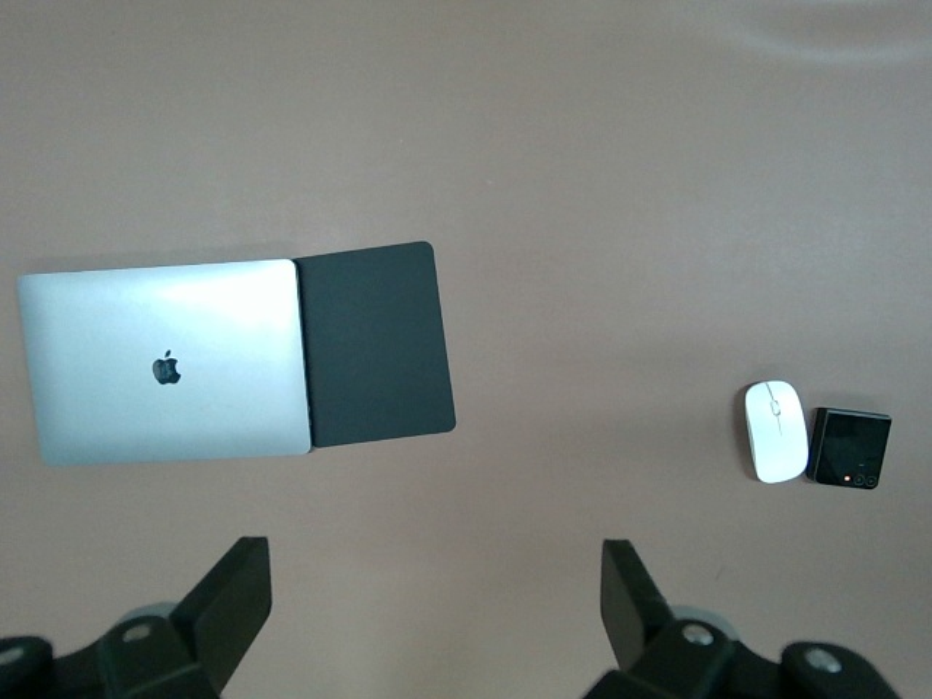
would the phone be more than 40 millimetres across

yes

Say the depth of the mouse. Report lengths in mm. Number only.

598

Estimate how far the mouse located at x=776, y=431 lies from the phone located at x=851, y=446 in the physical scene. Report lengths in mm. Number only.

96

